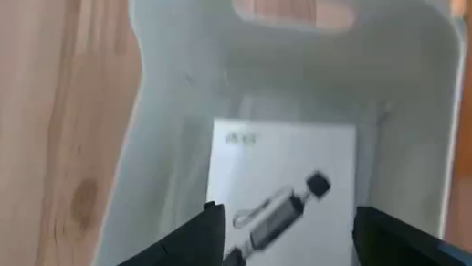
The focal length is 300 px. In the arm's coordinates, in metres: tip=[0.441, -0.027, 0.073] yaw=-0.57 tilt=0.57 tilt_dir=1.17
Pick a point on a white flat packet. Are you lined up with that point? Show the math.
White flat packet: pixel (281, 213)
Where the gripper would land: (294, 219)
Error right in the image ~ -0.007 m
Error up in the image ~ 0.004 m
Image right, in the arm's axes = (cos(yaw), sin(yaw)) = (cos(-0.57), sin(-0.57)) = (0.842, -0.540)
Image up, in the arm's axes = (-sin(yaw), cos(yaw)) = (0.540, 0.842)
Move = error right * image right + error up * image up = -0.007 * (0.842, -0.540) + 0.004 * (0.540, 0.842) = (-0.004, 0.007) m
New position = tip + move = (0.441, -0.027) + (-0.004, 0.007) = (0.437, -0.020) m
Distance to move = sqrt((-0.004)**2 + 0.007**2) = 0.008 m
Lined up (within 0.02 m)? 0.008 < 0.02, so yes
